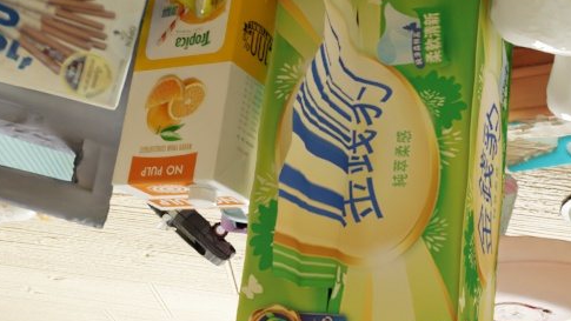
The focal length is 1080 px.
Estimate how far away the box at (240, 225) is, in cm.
81.1
